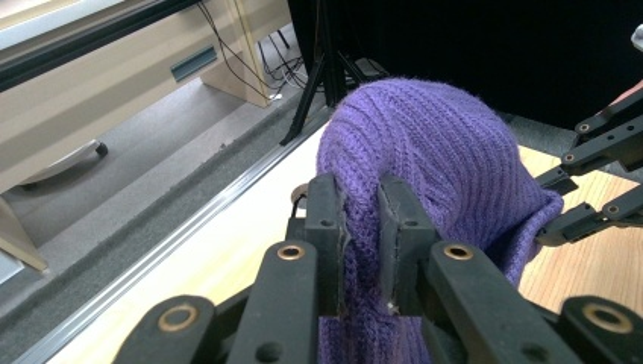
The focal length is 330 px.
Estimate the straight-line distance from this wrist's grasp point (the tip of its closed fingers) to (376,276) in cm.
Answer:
2.8

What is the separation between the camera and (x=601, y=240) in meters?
0.369

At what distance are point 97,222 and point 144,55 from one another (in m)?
0.681

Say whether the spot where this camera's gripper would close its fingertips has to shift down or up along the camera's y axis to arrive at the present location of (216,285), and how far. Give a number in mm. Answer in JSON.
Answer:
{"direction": "down", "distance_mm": 118}

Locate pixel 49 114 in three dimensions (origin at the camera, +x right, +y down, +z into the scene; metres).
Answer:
(-0.858, -0.214, 1.027)

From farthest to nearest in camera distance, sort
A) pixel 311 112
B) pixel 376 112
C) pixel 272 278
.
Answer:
pixel 311 112
pixel 376 112
pixel 272 278

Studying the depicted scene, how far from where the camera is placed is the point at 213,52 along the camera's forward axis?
1.349 meters

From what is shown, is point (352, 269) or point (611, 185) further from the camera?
point (611, 185)

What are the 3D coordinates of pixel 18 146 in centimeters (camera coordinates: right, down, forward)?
(-93.3, -11.1, 100.7)

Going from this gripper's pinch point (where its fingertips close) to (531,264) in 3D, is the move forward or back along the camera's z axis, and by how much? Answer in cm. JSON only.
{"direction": "forward", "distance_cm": 24.8}

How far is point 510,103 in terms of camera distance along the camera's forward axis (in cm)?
125.2

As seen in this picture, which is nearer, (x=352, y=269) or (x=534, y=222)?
(x=352, y=269)

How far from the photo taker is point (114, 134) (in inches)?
66.67

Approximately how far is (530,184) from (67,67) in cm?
127.6

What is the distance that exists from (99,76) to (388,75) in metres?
1.189

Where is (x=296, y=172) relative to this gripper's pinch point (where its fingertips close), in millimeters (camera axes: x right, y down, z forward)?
(-49, -23, 397)

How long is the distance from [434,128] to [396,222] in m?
0.058

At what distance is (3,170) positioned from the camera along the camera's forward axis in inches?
39.57

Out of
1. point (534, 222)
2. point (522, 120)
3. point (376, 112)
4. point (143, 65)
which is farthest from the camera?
point (522, 120)

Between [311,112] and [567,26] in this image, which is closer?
[567,26]

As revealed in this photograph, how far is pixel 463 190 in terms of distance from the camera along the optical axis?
0.453 ft

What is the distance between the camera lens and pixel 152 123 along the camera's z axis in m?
1.716

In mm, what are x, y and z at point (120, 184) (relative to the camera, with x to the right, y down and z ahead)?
(-881, 9, 1433)

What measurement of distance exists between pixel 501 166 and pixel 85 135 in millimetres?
1344

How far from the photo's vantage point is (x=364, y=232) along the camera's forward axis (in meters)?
0.095

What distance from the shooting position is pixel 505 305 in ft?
0.179

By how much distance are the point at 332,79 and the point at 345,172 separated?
137.1cm
